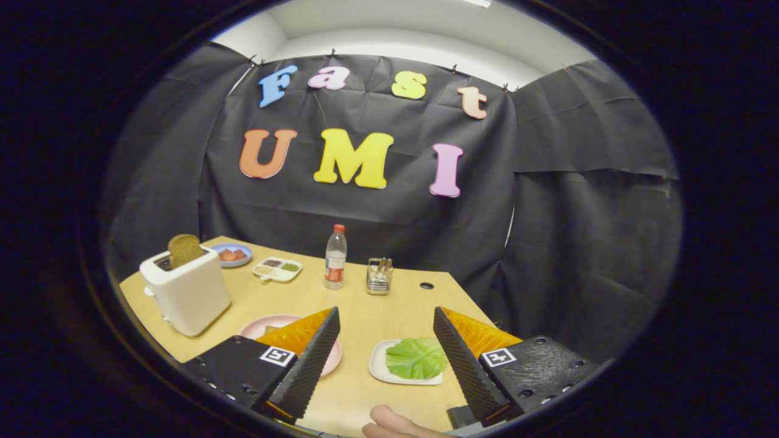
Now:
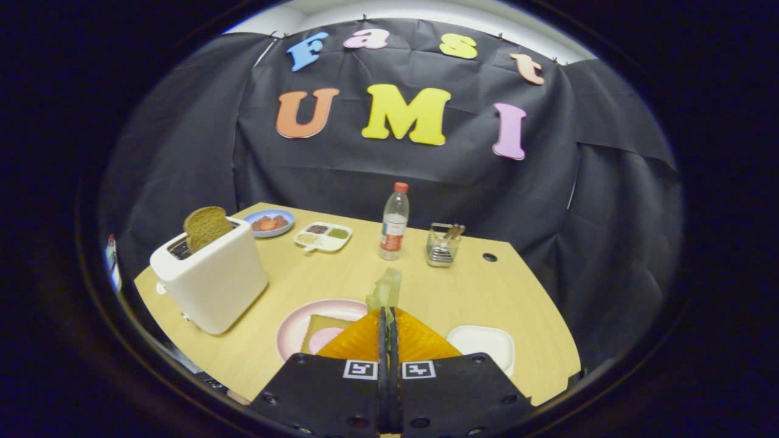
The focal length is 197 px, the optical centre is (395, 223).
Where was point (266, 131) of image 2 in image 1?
[231, 167]
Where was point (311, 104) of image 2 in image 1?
[272, 145]
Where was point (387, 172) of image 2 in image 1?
[334, 214]
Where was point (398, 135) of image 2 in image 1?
[345, 179]
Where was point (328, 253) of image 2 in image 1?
[281, 282]
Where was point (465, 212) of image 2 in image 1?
[406, 248]
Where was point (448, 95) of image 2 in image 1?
[391, 139]
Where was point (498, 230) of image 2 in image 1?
[439, 262]
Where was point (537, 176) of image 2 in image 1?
[475, 209]
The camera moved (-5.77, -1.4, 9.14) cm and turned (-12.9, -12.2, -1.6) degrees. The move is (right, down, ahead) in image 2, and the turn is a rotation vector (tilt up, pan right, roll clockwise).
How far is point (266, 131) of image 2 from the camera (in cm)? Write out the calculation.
Match in image 1: (231, 167)
Lens distortion: too large to triangulate
Depth by eye: about 72.0 cm
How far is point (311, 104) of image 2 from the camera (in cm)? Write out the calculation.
Match in image 1: (272, 145)
Lens distortion: too large to triangulate
Depth by eye: about 69.0 cm
